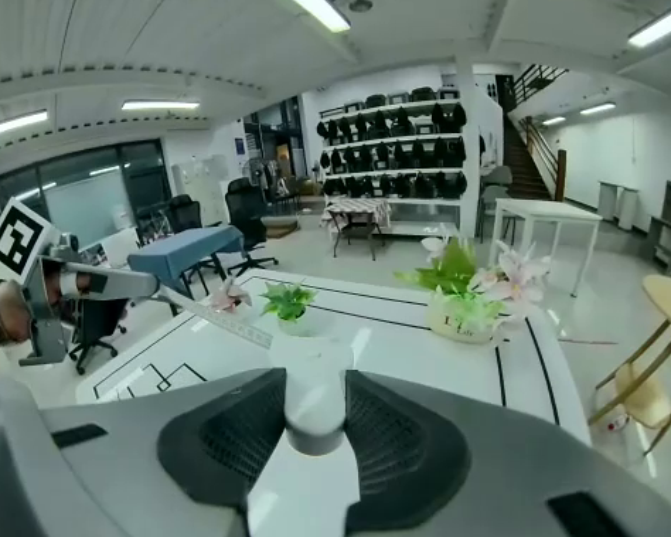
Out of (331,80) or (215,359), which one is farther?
(331,80)

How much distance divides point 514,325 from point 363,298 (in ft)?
1.012

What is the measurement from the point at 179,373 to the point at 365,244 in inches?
116.86

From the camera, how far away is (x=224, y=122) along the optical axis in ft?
12.538

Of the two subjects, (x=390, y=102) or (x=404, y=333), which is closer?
(x=404, y=333)

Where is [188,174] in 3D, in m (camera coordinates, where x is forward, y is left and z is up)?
(3.645, 3.027, 1.959)

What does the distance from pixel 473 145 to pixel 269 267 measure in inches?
124.73

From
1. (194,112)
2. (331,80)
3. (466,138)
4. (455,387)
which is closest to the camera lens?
(455,387)

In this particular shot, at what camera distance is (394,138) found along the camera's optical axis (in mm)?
2485

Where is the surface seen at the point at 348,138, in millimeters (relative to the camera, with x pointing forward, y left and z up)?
(2803, -217, 1881)

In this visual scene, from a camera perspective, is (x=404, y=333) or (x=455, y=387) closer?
(x=455, y=387)

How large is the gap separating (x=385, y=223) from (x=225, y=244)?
199.5 centimetres

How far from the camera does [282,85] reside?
122.37 inches

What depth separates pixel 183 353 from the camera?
0.348 metres

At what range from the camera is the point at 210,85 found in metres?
2.346

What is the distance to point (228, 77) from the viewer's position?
2.420 meters

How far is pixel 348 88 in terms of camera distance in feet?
17.497

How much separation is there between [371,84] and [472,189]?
4910 mm

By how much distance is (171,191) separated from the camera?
148.34 inches

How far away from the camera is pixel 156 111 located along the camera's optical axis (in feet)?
8.653

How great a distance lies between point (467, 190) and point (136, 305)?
466.4 cm

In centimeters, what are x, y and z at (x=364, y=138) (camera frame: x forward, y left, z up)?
(269.6, -42.6, 181.0)

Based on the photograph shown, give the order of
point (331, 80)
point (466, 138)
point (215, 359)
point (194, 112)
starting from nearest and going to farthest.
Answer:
point (215, 359) → point (466, 138) → point (331, 80) → point (194, 112)
